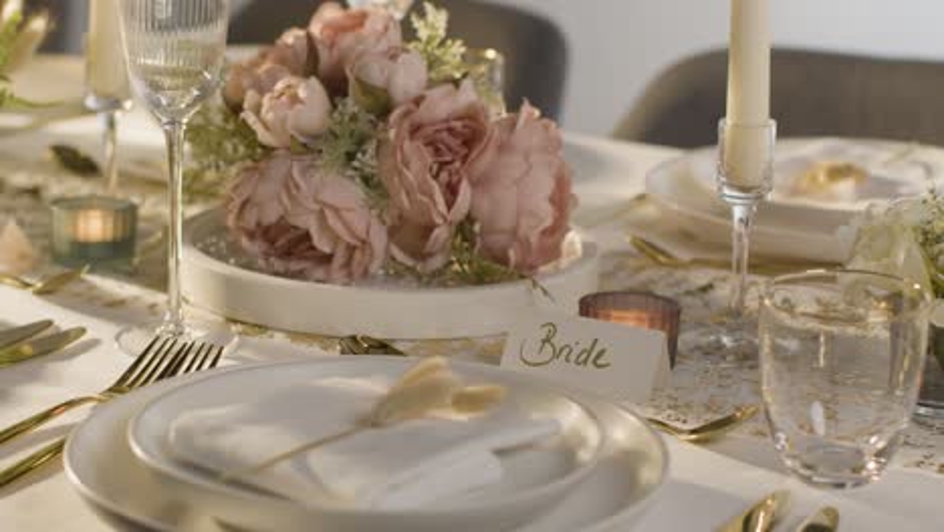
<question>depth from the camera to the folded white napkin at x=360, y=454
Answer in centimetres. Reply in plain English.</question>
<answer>From where the picture was taken, the folded white napkin at x=360, y=454 is about 119.1 cm away.</answer>
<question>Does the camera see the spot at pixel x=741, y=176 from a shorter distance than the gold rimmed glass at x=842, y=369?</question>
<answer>No.</answer>
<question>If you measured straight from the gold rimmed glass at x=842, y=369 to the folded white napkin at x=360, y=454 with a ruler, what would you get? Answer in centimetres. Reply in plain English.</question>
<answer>Straight-line distance, the gold rimmed glass at x=842, y=369 to the folded white napkin at x=360, y=454: 25.5 cm.</answer>
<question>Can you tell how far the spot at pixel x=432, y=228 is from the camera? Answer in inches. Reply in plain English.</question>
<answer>The spot at pixel x=432, y=228 lies at roughly 61.0 in from the camera.</answer>
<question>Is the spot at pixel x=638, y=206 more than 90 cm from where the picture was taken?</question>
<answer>Yes.</answer>
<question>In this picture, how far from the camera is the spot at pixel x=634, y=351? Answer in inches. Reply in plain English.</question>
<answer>From the lens, the spot at pixel x=634, y=351 is about 57.1 in away.</answer>
